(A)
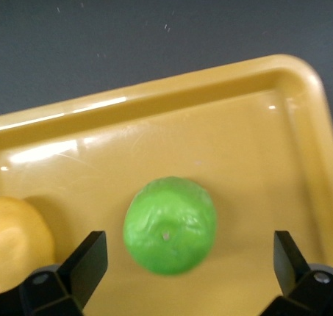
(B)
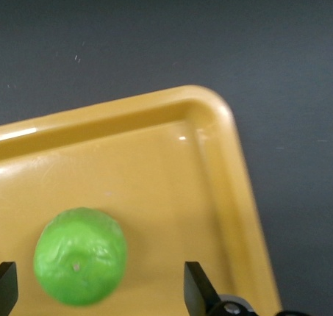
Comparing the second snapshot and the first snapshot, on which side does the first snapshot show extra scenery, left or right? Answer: left
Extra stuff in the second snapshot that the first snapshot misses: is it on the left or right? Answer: right
